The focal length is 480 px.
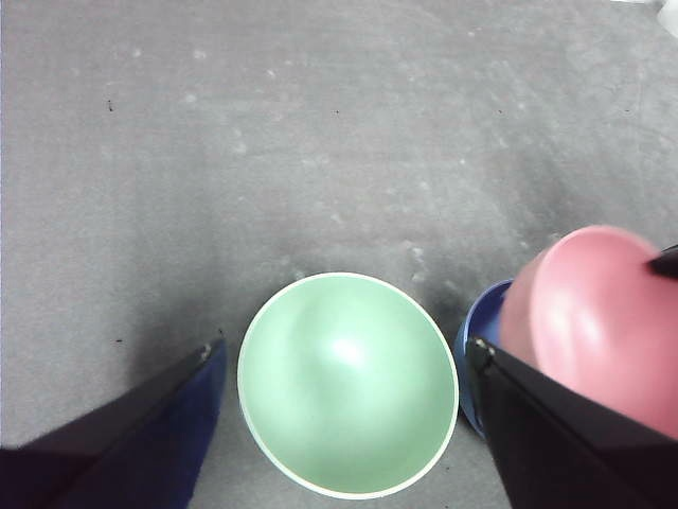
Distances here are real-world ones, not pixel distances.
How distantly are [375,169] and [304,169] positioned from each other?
0.260ft

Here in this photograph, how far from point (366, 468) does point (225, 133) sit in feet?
1.153

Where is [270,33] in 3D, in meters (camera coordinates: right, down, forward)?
(-0.096, -0.279, 0.607)

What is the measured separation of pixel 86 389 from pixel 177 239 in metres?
0.140

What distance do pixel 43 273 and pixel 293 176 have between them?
0.234m

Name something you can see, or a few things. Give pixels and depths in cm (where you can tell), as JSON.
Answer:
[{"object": "green bowl", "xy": [349, 385], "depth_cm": 38.0}, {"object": "blue bowl", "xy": [482, 330]}, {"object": "red bowl", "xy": [604, 323], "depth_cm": 34.7}]

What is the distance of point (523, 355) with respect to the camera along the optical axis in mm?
284

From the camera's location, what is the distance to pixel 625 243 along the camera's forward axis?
0.337 m

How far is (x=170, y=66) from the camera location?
53.2 centimetres

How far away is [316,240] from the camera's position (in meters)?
0.456

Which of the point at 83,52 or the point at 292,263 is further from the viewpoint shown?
the point at 83,52

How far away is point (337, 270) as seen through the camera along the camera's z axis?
0.444m

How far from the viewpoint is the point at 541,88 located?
684mm

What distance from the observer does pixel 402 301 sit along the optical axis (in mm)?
359

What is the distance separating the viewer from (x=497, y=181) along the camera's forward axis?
0.560 meters

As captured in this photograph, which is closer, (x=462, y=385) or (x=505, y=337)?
(x=505, y=337)

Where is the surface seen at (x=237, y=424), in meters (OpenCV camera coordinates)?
(-0.080, 0.124, 0.353)

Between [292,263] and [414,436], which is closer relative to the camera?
[414,436]
